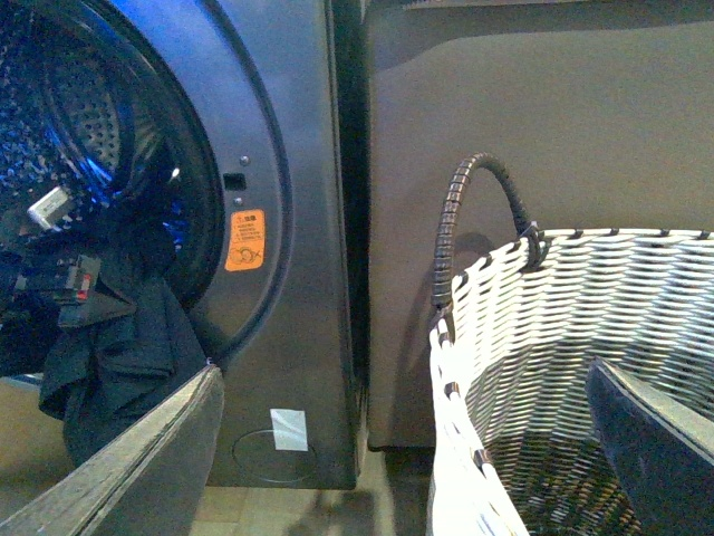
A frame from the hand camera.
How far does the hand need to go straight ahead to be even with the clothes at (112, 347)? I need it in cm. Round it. 26 centimeters ahead.
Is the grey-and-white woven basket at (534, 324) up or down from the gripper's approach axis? Go down.
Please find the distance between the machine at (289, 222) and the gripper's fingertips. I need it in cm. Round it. 31 centimeters from the fingertips.
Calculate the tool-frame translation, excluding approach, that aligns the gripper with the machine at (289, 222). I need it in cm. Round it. Move 7 centimeters left and 9 centimeters down.
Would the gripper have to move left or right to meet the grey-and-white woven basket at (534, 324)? Right for the grey-and-white woven basket at (534, 324).
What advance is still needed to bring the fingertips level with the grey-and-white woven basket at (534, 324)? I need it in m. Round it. Something like 0.26 meters.
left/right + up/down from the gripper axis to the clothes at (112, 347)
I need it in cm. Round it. The gripper should go 25 centimeters left and 21 centimeters down.
